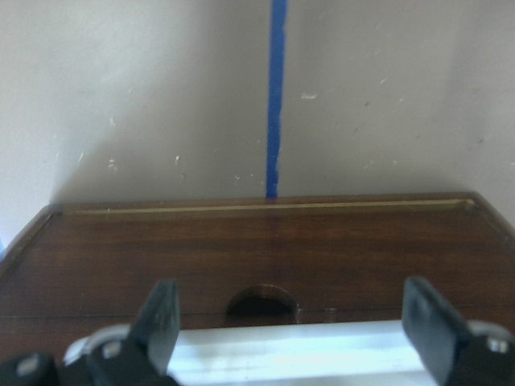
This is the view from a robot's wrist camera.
Does the hand's line of travel pass the handle near (282, 354) at a distance of 2.9 centimeters or less?
Answer: nope
